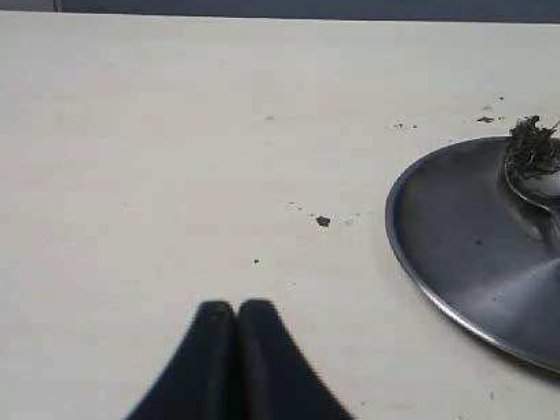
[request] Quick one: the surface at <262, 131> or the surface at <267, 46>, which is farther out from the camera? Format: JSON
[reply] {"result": "surface at <267, 46>"}
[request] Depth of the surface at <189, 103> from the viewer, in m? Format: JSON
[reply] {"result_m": 0.528}
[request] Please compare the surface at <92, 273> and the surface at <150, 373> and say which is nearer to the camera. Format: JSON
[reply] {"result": "surface at <150, 373>"}
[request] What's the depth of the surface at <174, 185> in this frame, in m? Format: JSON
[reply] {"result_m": 0.441}
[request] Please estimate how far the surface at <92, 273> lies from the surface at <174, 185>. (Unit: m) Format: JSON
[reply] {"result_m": 0.092}
